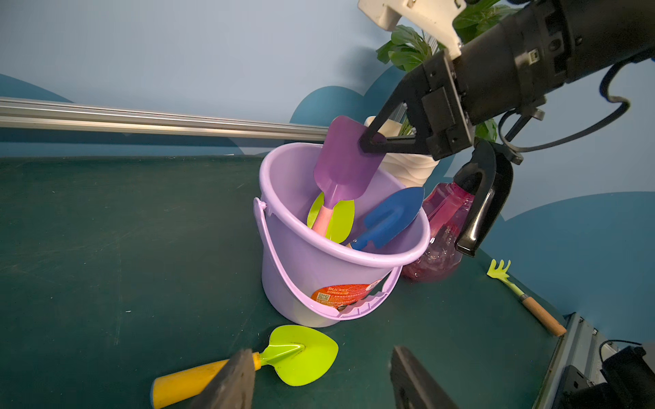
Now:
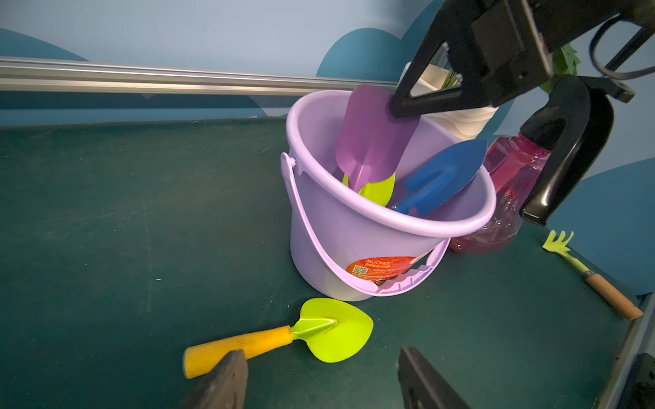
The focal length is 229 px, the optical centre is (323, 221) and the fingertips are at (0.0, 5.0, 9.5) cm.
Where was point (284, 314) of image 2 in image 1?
[254, 342]
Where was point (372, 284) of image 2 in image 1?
[334, 309]
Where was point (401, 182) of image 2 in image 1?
[360, 220]
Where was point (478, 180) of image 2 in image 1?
[418, 220]
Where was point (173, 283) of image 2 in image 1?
[143, 315]
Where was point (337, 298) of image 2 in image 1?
[305, 324]
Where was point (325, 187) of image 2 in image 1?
[291, 227]
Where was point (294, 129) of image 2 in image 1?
[266, 177]
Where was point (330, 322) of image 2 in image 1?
[297, 347]
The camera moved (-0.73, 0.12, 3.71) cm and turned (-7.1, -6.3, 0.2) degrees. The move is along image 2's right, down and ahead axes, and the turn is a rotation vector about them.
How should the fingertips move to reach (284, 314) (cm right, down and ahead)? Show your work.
Match in image 1: (254, 342)
Lens distortion: small
With the camera's turn undone = (254, 342) rotated by (7.1, 6.3, -0.2) degrees = (284, 305)
Shift in y = 305 - 314 = -9 px, too small to triangulate
Depth by eye: about 26.8 cm
Right of the camera: about -4.5 cm
Down from the camera: about 10.2 cm
Offset = (right, down, depth) - fingertips = (-4.5, 10.2, 26.8) - (0.0, 5.0, 9.5) = (-4.5, 5.2, 17.3) cm
Would closing now pinch that exact spot? no
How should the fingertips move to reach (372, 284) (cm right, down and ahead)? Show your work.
Match in image 1: (334, 309)
Lens distortion: small
With the camera's turn undone = (334, 309) rotated by (7.1, 6.3, -0.2) degrees = (359, 278)
Shift in x = 359 - 372 = -13 px
Pixels from centre = 359 - 323 = 36 px
Depth = (focal length * move right - pixels from centre * move ahead) / shift = (229 * (-0.73) - 36 * 3.71) / (-13) = (-167.17 - 133.56) / (-13) = -300.73 / (-13) = 23.1 cm
Right of the camera: about 5.0 cm
Down from the camera: about 5.9 cm
Offset = (right, down, depth) - fingertips = (5.0, 5.9, 23.1) - (0.0, 5.0, 9.5) = (5.0, 0.9, 13.6) cm
Would closing now pinch that exact spot? no
